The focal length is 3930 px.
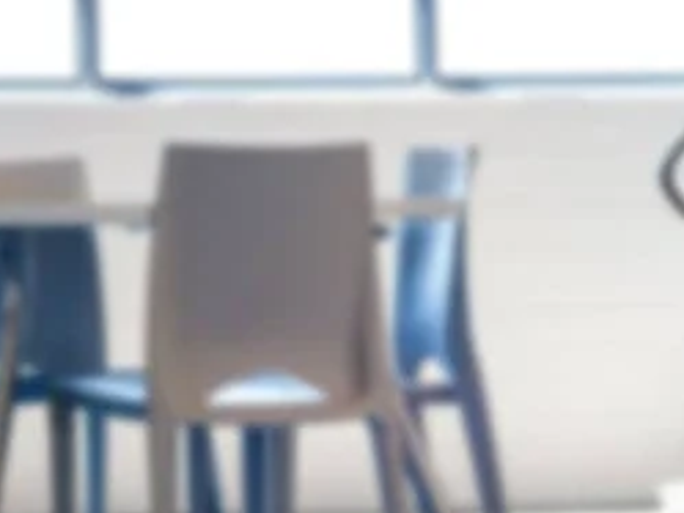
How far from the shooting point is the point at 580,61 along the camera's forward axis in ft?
36.4

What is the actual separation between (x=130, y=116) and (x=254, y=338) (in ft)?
14.8

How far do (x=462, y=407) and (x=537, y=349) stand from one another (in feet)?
12.9

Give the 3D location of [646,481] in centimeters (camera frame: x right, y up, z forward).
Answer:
(84, -62, 1083)

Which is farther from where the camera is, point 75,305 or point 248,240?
point 75,305

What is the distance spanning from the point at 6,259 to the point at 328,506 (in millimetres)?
4250

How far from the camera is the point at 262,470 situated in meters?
6.79

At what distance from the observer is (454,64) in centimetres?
1103

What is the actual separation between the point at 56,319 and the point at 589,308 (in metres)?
3.54

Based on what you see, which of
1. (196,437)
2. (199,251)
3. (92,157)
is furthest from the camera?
(92,157)

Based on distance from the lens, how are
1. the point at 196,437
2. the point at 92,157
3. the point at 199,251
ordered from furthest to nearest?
the point at 92,157
the point at 196,437
the point at 199,251

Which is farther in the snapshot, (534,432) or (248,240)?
(534,432)

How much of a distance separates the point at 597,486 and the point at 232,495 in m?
1.01

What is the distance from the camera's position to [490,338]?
35.3 ft

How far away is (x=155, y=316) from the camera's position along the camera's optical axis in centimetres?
609

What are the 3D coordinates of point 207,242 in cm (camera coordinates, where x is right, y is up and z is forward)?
(-21, 2, 612)

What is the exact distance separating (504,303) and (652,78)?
2.73 feet

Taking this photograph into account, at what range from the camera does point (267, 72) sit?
1093cm

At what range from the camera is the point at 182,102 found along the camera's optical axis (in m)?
10.6

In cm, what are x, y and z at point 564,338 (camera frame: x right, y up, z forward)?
(61, -23, 1079)

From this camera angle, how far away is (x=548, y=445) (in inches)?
424

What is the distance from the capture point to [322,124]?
10736mm
